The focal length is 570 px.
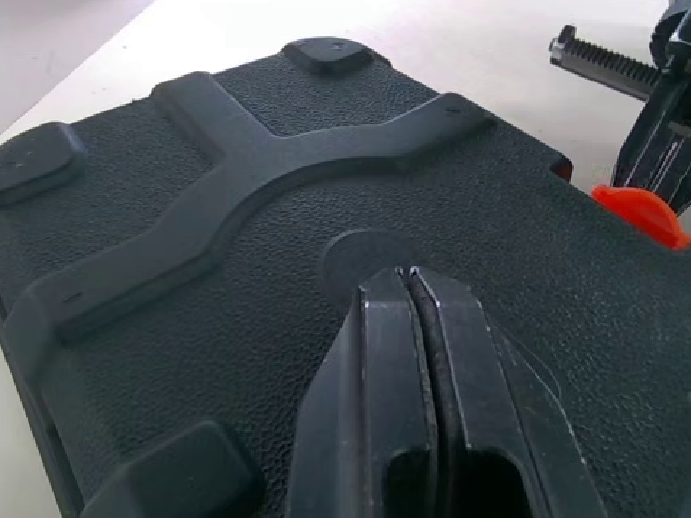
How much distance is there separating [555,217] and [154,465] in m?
0.100

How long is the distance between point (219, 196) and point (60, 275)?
40mm

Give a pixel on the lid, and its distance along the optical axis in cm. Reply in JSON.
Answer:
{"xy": [261, 198], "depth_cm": 13.8}

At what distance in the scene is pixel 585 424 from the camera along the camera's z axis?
9.7 cm

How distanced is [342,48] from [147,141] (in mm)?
72

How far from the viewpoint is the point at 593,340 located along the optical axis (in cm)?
11.0

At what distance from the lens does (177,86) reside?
17.7 centimetres

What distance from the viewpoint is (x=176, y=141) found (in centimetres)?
16.2

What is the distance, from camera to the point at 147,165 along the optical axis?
0.511ft

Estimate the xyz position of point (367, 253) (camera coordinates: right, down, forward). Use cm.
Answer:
(0.5, -0.1, 12.5)

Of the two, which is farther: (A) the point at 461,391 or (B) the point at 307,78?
(B) the point at 307,78

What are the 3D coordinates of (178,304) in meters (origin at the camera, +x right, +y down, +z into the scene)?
(-0.034, 0.009, 0.118)

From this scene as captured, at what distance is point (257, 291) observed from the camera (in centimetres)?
11.9

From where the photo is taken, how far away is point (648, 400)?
0.102 meters

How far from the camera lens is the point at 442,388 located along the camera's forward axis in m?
0.064

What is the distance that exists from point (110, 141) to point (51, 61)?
18.0 centimetres

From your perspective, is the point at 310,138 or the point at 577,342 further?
the point at 310,138

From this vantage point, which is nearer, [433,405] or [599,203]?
[433,405]
